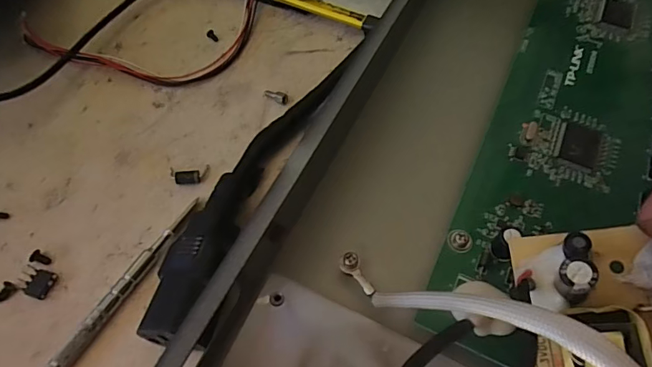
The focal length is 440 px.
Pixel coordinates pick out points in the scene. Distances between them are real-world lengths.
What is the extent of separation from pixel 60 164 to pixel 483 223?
0.553 feet

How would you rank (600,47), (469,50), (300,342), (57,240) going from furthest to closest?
(469,50), (600,47), (57,240), (300,342)

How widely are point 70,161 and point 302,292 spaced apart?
11.3 cm

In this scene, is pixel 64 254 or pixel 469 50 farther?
pixel 469 50

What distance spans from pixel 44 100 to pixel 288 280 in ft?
0.465

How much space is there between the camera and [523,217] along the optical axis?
159 mm

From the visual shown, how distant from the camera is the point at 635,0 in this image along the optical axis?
218 millimetres

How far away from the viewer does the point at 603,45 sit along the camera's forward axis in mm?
204

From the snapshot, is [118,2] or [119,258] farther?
[118,2]

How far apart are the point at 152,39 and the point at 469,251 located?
0.178 metres

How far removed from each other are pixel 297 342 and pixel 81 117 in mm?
137

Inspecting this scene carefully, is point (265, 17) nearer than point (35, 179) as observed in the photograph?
No

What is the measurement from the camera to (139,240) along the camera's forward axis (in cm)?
16.4

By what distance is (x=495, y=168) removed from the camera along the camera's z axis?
17.0 cm

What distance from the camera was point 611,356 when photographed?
0.089 metres

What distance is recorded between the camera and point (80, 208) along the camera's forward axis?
0.561 feet

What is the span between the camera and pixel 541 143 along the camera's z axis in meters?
0.176

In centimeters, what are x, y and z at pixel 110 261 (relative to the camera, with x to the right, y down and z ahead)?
(-7.8, 2.8, 16.0)

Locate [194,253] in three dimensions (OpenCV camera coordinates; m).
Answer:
(-0.042, 0.023, 0.141)

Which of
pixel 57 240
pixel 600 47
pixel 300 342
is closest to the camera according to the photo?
pixel 300 342

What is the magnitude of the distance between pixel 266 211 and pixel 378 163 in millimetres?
77

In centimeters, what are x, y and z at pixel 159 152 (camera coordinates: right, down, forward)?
(-7.0, -1.3, 18.4)

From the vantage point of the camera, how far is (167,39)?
0.715ft
